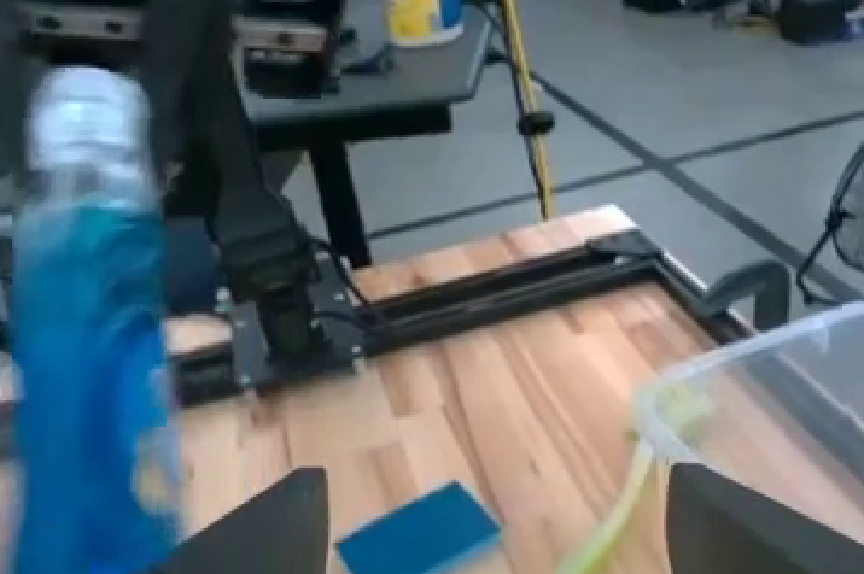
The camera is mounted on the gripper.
Fingertips: closer than 21 centimetres to the bottle at pixel <95, 432>? Yes or no?
Yes.

